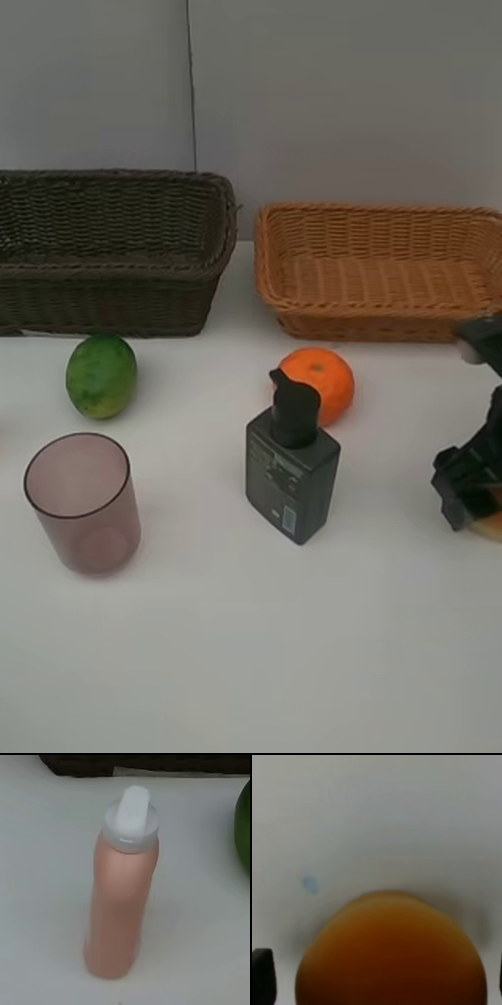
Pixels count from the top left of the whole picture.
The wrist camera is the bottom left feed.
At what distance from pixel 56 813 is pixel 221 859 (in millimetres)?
117

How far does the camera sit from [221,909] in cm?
47.6

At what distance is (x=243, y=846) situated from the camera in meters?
0.472

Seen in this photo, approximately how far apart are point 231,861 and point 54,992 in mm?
159

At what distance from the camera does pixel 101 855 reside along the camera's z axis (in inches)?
14.37

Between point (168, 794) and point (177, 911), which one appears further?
point (168, 794)

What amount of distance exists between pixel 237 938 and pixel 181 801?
0.120 metres

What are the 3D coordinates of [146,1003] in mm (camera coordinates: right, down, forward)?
(12, 71, 425)

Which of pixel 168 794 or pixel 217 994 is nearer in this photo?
pixel 217 994

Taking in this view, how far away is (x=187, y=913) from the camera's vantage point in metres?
0.470

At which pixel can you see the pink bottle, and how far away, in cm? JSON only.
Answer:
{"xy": [119, 897], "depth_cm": 37.1}

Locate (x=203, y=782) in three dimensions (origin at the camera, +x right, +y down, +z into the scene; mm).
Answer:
(57, -71, 549)

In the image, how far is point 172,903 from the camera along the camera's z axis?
47.4cm

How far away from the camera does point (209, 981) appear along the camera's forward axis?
44.0 cm

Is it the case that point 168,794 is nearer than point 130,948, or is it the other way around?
point 130,948

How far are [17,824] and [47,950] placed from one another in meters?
0.105

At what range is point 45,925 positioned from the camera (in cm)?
45.2

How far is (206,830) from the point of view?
1.699 feet
